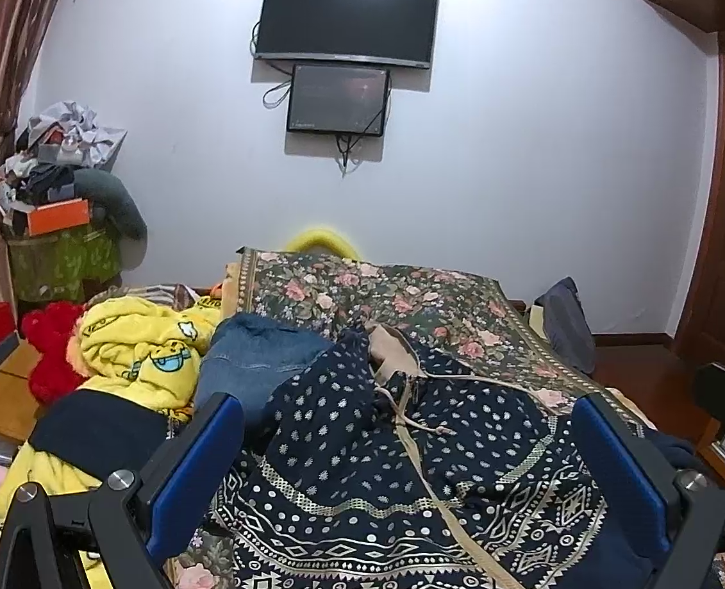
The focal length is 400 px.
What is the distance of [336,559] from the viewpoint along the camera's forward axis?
0.28 metres

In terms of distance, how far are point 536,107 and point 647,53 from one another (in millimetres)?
851

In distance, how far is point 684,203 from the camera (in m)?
1.68

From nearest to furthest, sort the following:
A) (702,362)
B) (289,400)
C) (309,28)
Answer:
(289,400), (309,28), (702,362)

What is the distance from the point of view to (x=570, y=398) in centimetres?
57.0

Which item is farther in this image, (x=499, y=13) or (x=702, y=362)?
(x=702, y=362)

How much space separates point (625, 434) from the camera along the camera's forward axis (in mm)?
82

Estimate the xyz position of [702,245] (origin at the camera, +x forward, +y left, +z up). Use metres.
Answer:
(1.654, -1.982, 0.283)

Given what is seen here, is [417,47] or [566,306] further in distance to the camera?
[566,306]

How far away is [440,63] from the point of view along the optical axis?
1.47 metres

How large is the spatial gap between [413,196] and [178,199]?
108.7cm

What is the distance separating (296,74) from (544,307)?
1.53m

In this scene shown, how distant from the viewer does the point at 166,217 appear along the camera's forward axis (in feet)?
5.49

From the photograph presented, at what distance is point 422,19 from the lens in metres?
1.34

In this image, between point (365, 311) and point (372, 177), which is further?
point (372, 177)

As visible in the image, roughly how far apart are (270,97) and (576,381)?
155.9 cm

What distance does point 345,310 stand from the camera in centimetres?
89.0

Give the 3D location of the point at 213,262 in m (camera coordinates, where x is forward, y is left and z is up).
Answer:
(1.754, 0.707, 0.146)

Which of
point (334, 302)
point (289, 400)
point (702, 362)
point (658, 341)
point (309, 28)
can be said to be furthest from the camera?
point (658, 341)

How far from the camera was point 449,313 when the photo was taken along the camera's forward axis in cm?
85.0

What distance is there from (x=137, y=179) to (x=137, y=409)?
1.53 metres

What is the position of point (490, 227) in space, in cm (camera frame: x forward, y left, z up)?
(172.9, -58.6, 30.9)

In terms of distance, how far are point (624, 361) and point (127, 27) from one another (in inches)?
124.05
